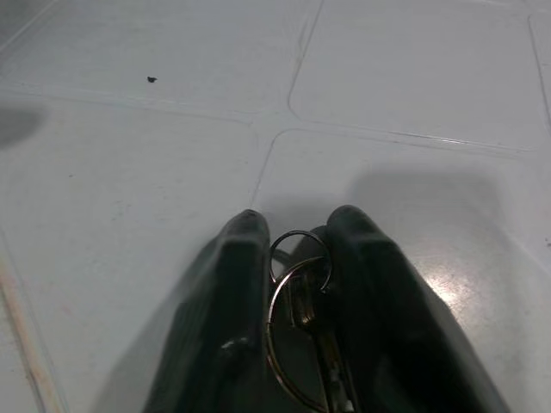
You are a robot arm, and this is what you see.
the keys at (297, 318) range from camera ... 9.4 centimetres.
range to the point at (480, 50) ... 15.6 centimetres.
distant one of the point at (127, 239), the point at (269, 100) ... The point at (269, 100).
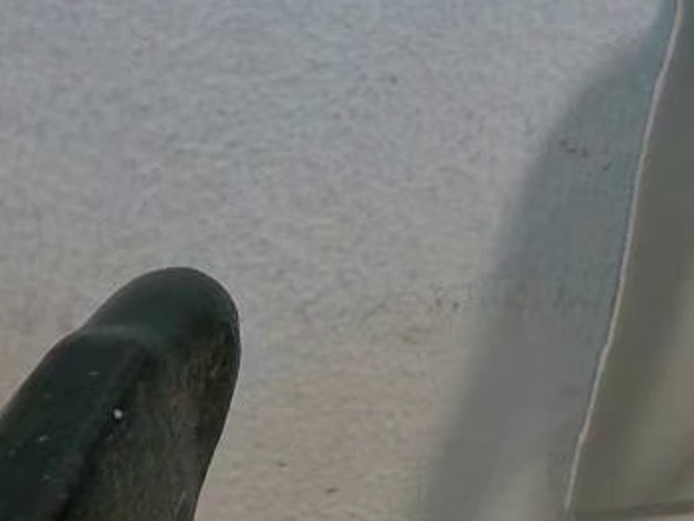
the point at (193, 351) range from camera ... 8.7 centimetres.
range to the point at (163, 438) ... 7.8 centimetres.
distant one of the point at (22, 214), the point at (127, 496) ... The point at (22, 214).
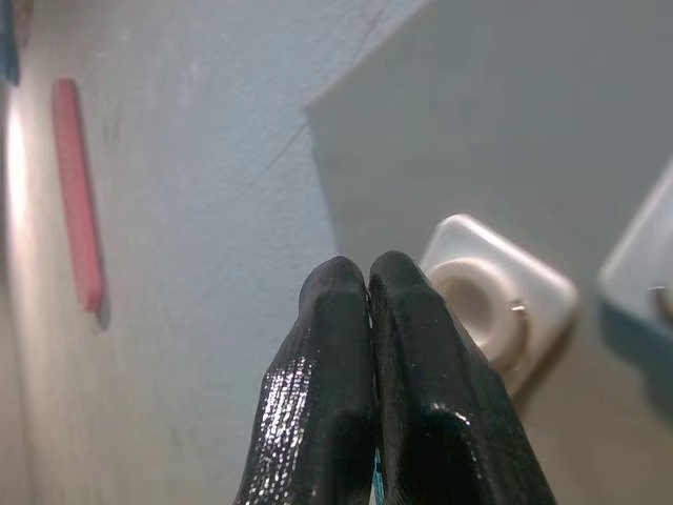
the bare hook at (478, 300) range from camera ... 11.3 centimetres.
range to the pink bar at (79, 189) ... 47.3 centimetres.
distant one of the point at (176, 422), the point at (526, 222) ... The point at (176, 422).
